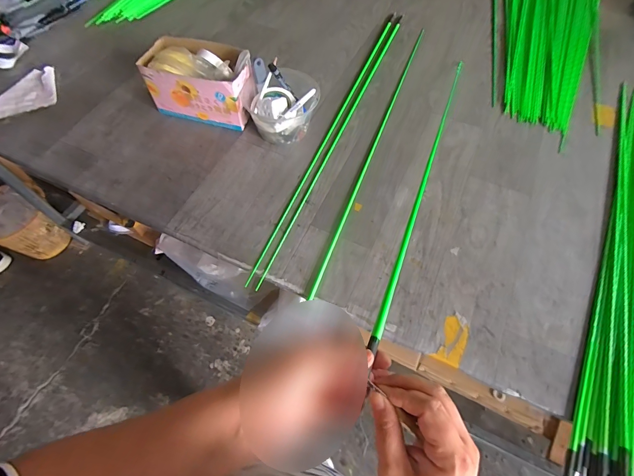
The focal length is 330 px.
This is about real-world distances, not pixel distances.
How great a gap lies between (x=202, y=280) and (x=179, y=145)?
0.611 m

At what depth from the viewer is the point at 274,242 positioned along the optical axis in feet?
2.005

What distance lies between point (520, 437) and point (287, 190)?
116.9 centimetres

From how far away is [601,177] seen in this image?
718 millimetres

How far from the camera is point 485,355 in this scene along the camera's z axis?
1.749 ft

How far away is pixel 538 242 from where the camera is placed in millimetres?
645

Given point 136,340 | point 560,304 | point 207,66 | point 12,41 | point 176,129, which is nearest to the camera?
point 560,304

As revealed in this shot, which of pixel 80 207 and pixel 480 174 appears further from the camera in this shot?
pixel 80 207

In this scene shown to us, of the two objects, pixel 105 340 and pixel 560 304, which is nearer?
pixel 560 304

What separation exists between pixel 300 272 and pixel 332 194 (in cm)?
18.6

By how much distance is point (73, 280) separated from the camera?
55.88 inches

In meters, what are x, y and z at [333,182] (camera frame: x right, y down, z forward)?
(0.032, -0.115, 0.689)

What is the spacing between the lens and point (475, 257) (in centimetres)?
62.1

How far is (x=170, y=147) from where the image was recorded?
2.396ft

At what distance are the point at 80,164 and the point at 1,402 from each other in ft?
3.653

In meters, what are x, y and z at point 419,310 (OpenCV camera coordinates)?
(0.173, 0.124, 0.565)

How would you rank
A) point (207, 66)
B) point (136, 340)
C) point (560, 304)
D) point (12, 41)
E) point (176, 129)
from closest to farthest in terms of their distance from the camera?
point (560, 304) → point (207, 66) → point (176, 129) → point (12, 41) → point (136, 340)

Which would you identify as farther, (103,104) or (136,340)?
(136,340)

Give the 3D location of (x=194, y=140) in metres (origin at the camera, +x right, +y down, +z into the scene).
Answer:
(-0.281, -0.222, 0.742)

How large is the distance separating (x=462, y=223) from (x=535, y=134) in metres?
0.322

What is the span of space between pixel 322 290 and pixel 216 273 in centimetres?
77.9

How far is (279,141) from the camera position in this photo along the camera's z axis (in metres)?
0.732

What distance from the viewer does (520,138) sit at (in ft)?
2.514
